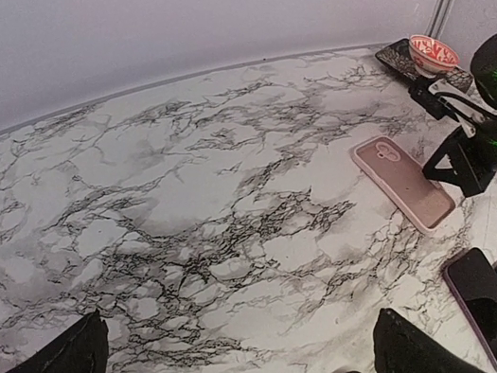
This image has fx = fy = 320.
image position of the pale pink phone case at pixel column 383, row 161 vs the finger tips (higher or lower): higher
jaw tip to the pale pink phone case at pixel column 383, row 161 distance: 377 mm
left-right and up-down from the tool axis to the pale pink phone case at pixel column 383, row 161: right by 199 mm, down by 74 mm
